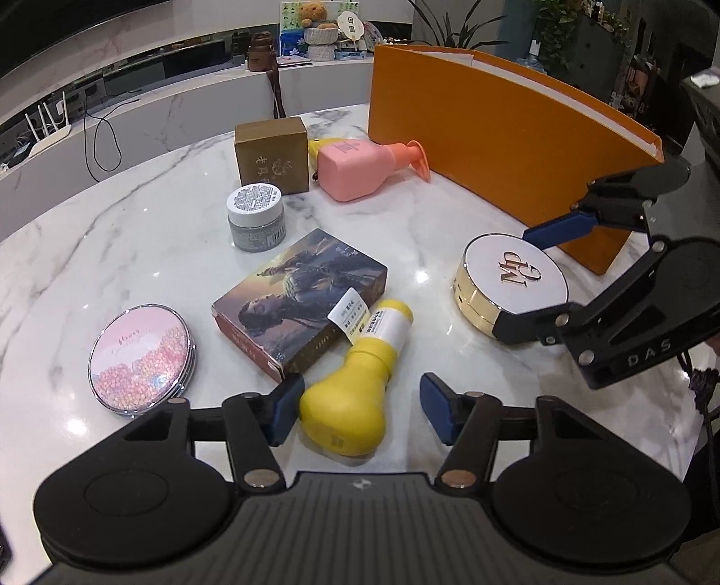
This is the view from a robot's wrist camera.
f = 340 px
dist the surface at (226, 154) to the surface at (426, 116):
22.1 cm.
range to the surface at (234, 254):
22.7 cm.
far object the surface at (545, 374) vs the surface at (426, 116):
The surface at (426, 116).
the surface at (345, 524) depth from viewpoint:
4.8 cm.
the surface at (226, 154) distance to camera:
33.2 cm.
range to the surface at (160, 346):
16.0 cm.
viewer distance to the surface at (325, 311):
17.1 cm.
est. distance the surface at (545, 374) to the surface at (325, 311):
13.6 cm.
